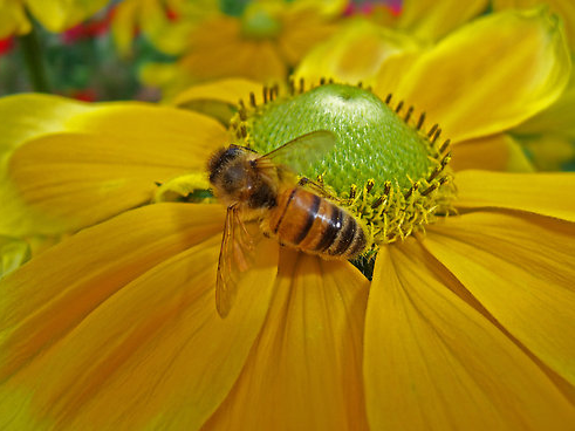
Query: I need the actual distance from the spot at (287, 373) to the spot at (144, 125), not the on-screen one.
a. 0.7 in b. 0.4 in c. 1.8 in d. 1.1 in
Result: d
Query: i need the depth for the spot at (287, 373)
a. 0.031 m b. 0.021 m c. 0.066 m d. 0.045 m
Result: c
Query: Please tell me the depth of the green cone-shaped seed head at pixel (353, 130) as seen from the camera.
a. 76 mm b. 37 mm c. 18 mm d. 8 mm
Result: a
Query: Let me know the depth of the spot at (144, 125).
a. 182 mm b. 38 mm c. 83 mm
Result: c
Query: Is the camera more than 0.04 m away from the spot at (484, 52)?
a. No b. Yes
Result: b
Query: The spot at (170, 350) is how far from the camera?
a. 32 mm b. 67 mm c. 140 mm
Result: b
